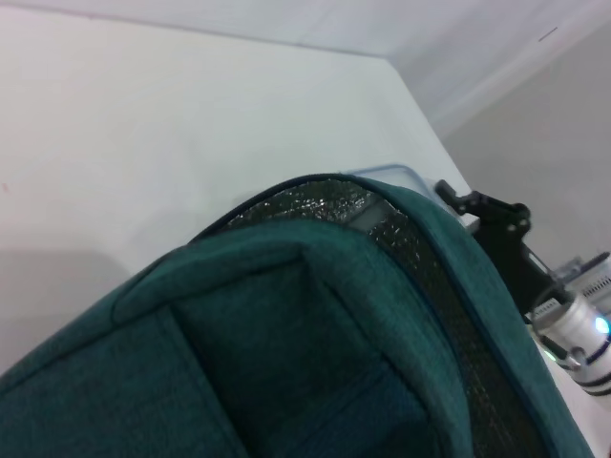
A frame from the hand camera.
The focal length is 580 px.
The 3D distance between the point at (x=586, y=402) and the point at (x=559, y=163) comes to 895 mm.
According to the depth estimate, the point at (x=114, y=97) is 409 mm from the camera.
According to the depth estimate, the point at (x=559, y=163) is 1480 mm from the camera.
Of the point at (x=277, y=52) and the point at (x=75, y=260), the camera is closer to the point at (x=75, y=260).
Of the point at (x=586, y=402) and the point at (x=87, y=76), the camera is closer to the point at (x=87, y=76).
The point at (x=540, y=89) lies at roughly 1463 mm from the camera.
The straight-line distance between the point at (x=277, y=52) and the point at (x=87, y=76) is 253 mm.
